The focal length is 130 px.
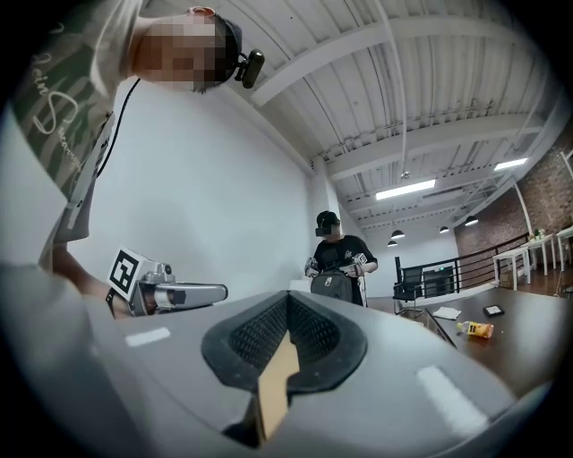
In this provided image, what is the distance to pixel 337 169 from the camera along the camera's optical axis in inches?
80.97

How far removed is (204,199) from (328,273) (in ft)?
3.103

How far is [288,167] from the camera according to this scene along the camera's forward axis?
5.199 feet

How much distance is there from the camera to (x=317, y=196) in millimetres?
1921

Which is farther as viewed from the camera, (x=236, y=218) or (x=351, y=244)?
(x=351, y=244)

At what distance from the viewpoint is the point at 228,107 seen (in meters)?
0.944

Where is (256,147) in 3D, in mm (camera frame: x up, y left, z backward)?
(757, 308, -1164)

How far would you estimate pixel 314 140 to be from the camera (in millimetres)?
1857

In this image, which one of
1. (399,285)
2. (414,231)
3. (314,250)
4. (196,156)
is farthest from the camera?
(414,231)

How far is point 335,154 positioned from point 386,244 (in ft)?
14.075

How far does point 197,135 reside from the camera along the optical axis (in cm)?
69.7

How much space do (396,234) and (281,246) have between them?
182.89 inches

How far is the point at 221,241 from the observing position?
74.3 centimetres

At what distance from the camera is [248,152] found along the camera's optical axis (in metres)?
1.065

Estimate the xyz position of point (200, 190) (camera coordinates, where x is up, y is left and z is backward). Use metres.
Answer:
(0.211, 0.510, -0.691)

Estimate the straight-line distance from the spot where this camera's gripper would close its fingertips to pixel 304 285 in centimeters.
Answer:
70.1

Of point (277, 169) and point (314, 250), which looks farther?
point (314, 250)

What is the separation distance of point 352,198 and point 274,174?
297.8 cm

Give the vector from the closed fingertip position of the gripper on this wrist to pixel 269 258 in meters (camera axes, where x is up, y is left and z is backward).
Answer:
(-0.195, 0.147, -0.922)

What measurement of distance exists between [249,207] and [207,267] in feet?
1.673

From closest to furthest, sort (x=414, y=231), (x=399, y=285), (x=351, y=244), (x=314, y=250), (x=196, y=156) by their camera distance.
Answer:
(x=196, y=156) < (x=351, y=244) < (x=314, y=250) < (x=399, y=285) < (x=414, y=231)

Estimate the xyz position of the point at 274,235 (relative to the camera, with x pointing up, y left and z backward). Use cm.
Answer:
(-7.9, 12.2, -113.3)

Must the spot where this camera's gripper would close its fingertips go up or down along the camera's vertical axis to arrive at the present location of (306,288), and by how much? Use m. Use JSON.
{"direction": "down", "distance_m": 0.305}

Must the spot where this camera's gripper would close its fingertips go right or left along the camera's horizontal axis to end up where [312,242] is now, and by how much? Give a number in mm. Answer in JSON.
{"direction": "right", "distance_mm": 293}

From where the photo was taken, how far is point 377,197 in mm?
2268

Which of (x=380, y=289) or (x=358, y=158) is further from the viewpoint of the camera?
(x=380, y=289)

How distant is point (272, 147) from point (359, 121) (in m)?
1.283
